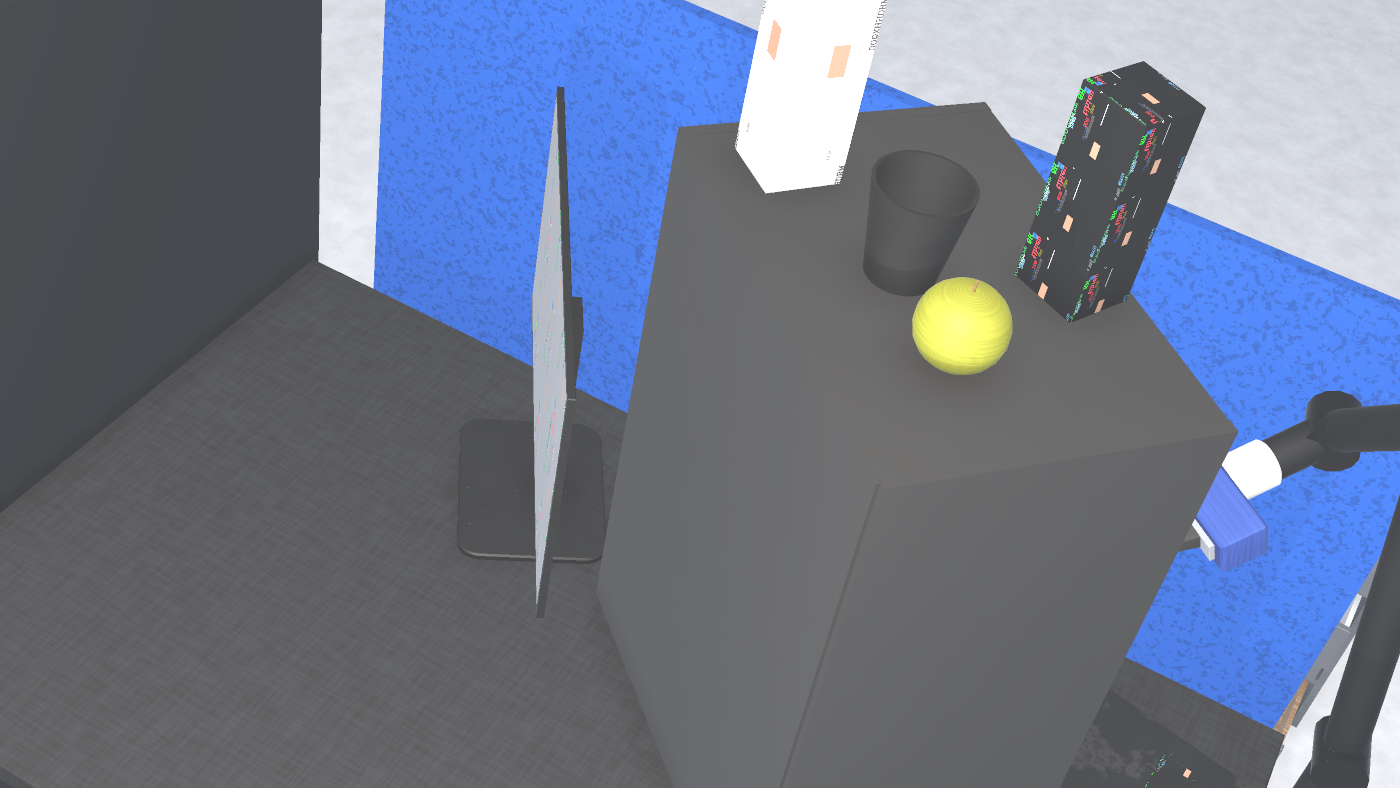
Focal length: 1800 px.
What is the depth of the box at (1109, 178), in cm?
144.1
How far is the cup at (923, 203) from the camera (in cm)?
146.2
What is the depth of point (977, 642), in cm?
149.2
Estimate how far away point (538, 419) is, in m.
2.00
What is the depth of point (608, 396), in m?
2.48
